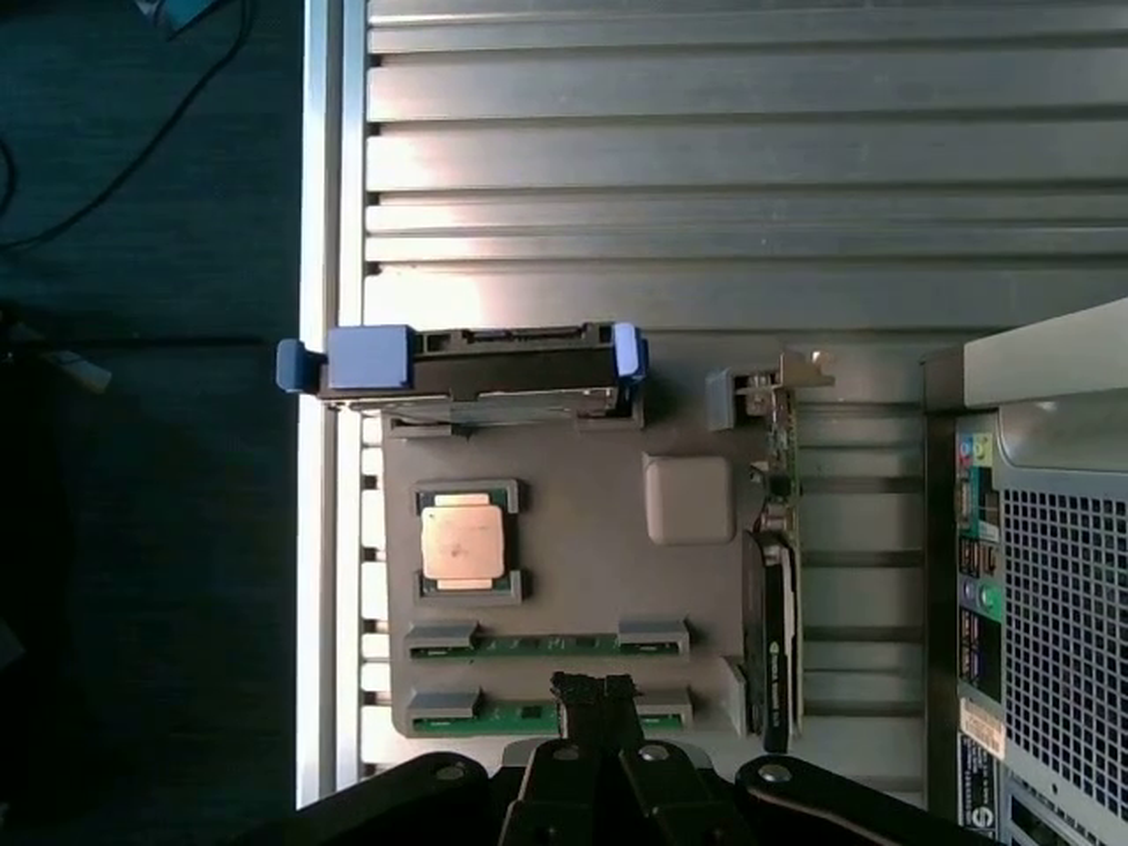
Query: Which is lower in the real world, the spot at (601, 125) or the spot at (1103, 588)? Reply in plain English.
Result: Of the spot at (601, 125) and the spot at (1103, 588), the spot at (601, 125) is lower.
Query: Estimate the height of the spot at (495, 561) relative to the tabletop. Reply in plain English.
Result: Measured up from the tabletop, the spot at (495, 561) is at 0.022 m.
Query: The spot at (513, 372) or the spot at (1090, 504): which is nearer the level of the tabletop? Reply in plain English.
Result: The one that's lower is the spot at (1090, 504).
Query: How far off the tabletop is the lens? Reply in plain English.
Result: The lens's height over the tabletop is 0.380 m.
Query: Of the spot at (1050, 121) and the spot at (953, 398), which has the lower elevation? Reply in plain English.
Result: The one that's lower is the spot at (1050, 121).
